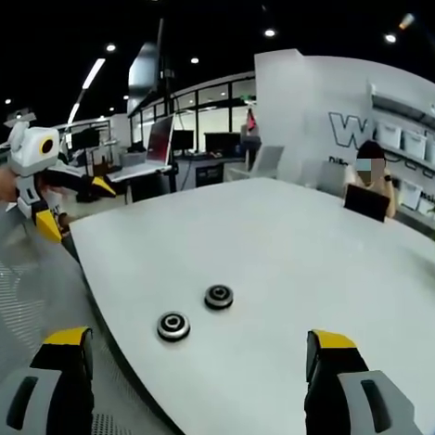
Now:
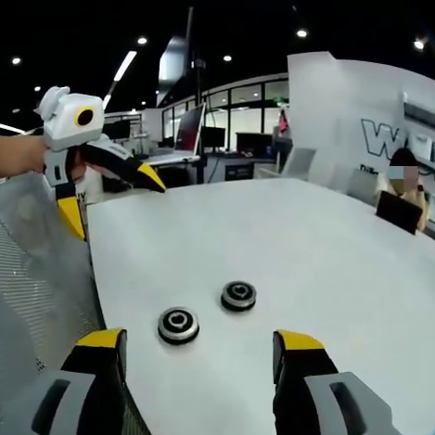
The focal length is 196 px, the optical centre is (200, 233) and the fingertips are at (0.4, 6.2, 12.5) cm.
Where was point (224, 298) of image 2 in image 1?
[207, 300]
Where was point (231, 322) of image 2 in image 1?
[215, 319]
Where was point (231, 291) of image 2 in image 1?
[212, 294]
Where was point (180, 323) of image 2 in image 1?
[175, 324]
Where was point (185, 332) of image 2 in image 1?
[179, 331]
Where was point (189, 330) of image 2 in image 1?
[182, 329]
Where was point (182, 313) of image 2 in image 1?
[175, 316]
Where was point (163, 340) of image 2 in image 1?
[162, 339]
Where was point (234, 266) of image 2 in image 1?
[212, 271]
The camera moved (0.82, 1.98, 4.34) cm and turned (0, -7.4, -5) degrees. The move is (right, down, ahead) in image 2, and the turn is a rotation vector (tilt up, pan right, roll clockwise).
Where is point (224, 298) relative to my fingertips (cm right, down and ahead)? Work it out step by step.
Same point in image 1: (207, 300)
Lens distortion: small
With the camera's turn undone = (207, 300) rotated by (0, 7.4, 5) degrees = (227, 302)
Disparity in y = 302 - 298 = 4 px, too small to triangulate
Estimated depth ~ 22.1 cm
Right of the camera ~ 2.9 cm
Down from the camera ~ 7.6 cm
Offset = (right, down, depth) - fingertips = (2.9, 7.6, 22.1) - (0.4, 6.2, 12.5) = (2.5, 1.4, 9.6) cm
Between the fingers? no
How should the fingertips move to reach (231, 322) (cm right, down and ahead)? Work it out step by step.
Same point in image 1: (215, 319)
Lens distortion: small
With the camera's turn undone = (215, 319) rotated by (0, 7.4, 5) degrees = (233, 322)
Disparity in x = 233 - 231 = 2 px, too small to triangulate
Estimated depth ~ 20.8 cm
Right of the camera ~ 3.6 cm
Down from the camera ~ 10.2 cm
Offset = (right, down, depth) - fingertips = (3.6, 10.2, 20.8) - (0.4, 6.2, 12.5) = (3.2, 4.0, 8.3) cm
Between the fingers? no
